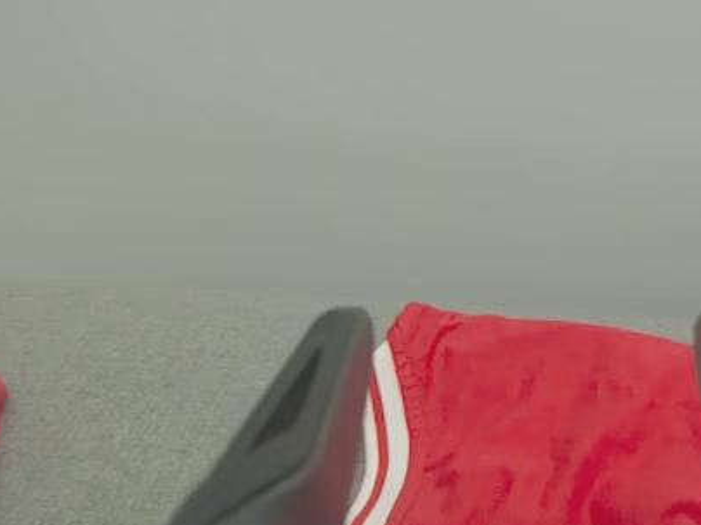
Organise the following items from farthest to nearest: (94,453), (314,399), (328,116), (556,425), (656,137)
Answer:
(328,116), (656,137), (94,453), (556,425), (314,399)

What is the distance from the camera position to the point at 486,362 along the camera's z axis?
30.1 centimetres

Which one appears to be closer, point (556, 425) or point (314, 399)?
point (314, 399)

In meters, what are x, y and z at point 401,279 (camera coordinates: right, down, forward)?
(0.044, 0.016, 0.734)

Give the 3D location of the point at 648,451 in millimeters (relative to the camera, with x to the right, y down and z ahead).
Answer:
(92, 60, 251)

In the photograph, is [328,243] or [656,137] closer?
[656,137]

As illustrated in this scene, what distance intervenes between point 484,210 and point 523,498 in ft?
1.502

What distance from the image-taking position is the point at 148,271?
778 millimetres

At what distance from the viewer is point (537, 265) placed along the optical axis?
0.702 m

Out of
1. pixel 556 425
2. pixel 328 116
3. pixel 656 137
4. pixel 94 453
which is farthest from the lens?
pixel 328 116

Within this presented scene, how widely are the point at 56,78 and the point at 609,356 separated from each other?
56.5 centimetres

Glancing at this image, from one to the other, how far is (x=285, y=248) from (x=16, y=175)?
0.222 m

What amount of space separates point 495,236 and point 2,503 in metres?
0.471

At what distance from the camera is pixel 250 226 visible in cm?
74.5

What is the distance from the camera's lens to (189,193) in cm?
74.3

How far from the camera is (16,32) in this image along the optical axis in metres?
0.715

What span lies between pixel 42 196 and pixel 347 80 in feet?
0.919

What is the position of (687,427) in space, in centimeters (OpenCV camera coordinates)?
(10.5, 5.3, 25.1)

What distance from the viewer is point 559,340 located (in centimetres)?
29.8

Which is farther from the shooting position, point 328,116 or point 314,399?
point 328,116

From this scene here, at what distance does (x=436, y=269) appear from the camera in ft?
2.376

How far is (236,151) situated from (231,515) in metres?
0.653

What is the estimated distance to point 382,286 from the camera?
0.738 metres
